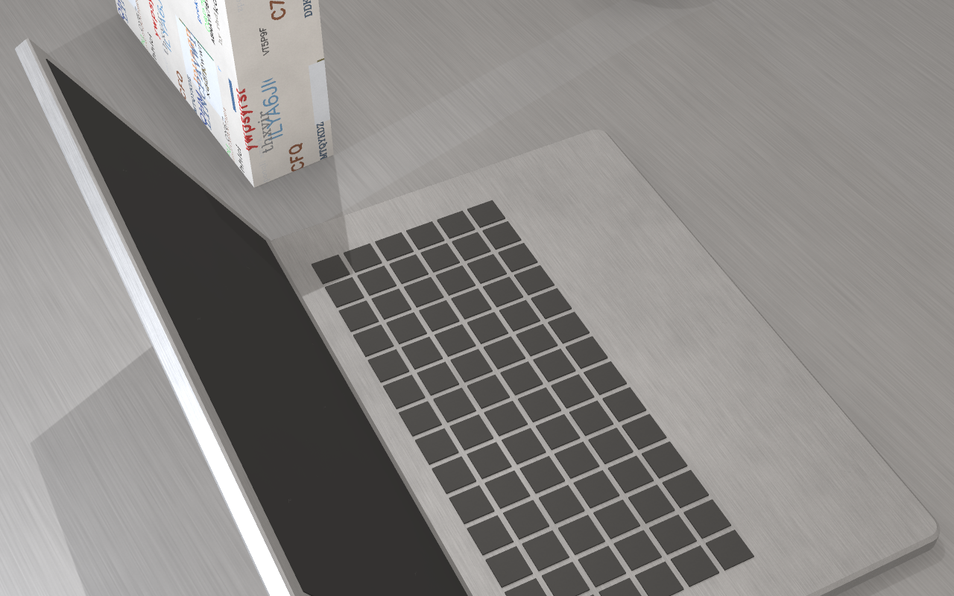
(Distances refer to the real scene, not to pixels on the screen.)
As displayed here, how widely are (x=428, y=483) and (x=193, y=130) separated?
30.7 centimetres

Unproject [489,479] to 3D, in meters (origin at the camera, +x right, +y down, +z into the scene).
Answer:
(0.006, 0.087, 0.693)

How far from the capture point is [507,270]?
78.5 cm

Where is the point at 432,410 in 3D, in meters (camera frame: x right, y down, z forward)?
(-0.022, 0.056, 0.720)

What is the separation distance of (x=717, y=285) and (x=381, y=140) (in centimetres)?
22.9

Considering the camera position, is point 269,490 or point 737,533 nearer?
point 269,490

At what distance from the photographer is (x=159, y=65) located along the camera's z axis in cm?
92.1

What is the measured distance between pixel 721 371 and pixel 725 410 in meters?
0.025

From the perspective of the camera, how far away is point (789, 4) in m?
0.965

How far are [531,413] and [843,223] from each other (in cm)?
23.4

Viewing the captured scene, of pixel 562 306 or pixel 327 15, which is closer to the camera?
pixel 562 306

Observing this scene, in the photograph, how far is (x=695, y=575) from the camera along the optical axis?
0.656m

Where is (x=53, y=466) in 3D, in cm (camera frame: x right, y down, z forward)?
(-20.9, 8.3, 71.3)

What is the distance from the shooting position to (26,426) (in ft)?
2.393

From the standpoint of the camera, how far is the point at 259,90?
79.9cm

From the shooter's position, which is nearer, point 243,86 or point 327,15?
point 243,86

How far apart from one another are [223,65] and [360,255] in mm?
130

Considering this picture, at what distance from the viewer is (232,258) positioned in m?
0.692

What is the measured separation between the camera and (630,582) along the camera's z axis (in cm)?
65.4

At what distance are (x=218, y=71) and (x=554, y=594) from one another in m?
0.355

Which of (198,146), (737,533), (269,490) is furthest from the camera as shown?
(198,146)

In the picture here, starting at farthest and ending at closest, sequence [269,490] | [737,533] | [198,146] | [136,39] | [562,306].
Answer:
1. [136,39]
2. [198,146]
3. [562,306]
4. [737,533]
5. [269,490]

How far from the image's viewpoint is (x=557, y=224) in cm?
80.9
